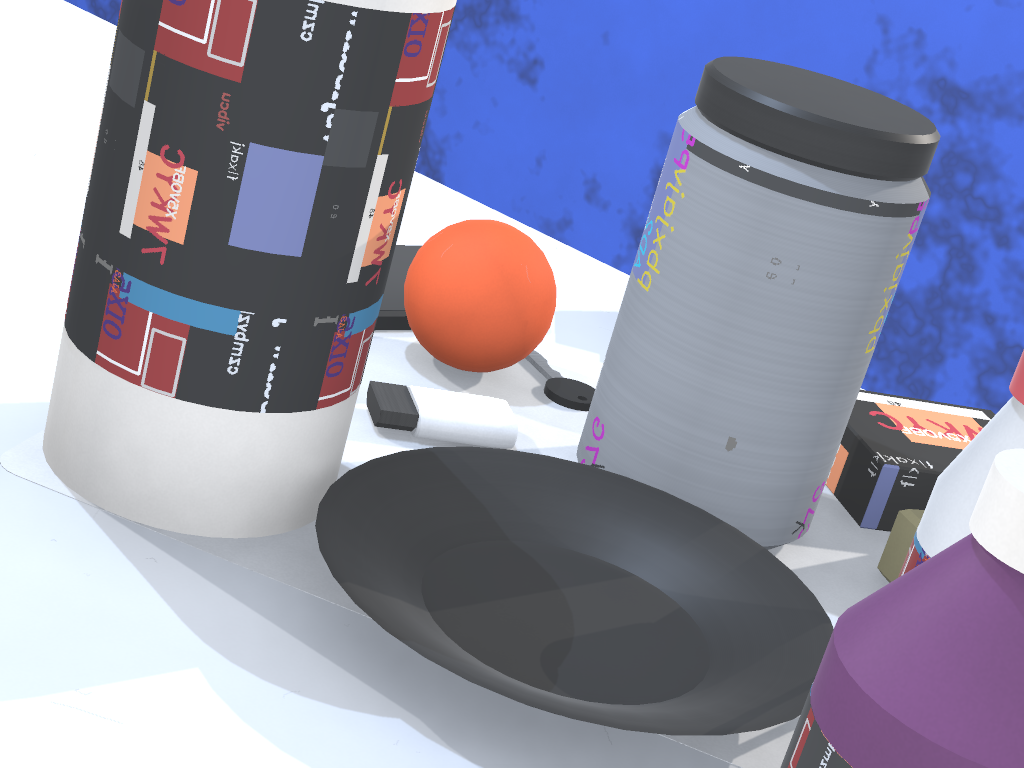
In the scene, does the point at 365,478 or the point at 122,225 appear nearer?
the point at 122,225

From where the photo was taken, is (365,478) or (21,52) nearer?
(365,478)

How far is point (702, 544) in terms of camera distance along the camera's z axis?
548mm

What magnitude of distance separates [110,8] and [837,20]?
0.656 metres

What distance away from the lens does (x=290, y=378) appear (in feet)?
1.604

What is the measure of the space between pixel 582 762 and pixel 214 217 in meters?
0.169

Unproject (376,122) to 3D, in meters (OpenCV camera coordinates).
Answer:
(-0.036, -0.069, 0.467)

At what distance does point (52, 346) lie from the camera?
1.939 feet

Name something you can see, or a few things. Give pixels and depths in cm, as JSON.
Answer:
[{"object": "ball", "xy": [480, 295], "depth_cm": 63.2}, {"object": "key", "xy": [562, 386], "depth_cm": 66.9}]

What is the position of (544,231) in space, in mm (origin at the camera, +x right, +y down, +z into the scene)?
(23, -106, 1241)

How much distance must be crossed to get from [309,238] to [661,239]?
0.440 ft

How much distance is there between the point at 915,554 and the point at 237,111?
20.1cm

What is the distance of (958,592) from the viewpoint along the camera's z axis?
1.033 ft

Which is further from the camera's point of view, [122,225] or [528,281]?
[528,281]

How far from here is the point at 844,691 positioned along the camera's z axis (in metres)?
0.321

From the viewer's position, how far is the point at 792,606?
1.707 ft

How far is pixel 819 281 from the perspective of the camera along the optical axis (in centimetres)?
53.9

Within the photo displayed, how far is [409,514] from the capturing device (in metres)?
0.522
